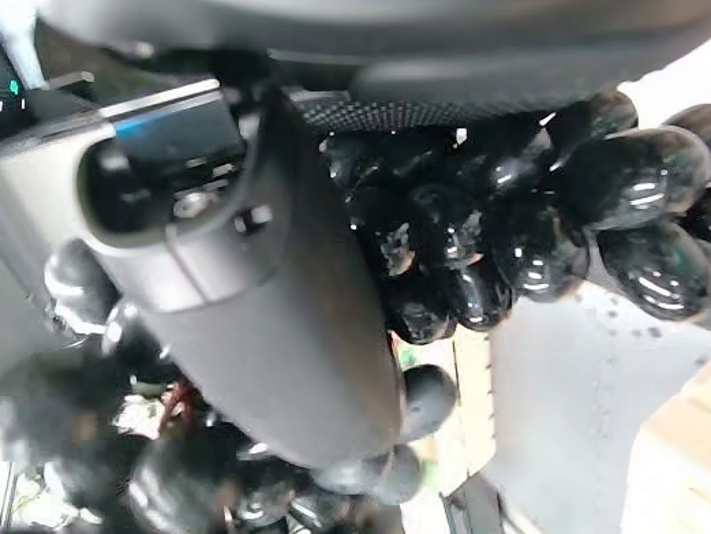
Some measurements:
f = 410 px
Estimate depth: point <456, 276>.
9.6 cm.

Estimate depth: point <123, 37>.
5.0 cm.

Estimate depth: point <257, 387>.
6.5 cm.

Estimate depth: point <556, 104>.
7.6 cm.

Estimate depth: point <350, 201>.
10.3 cm.

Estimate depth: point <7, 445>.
9.9 cm.

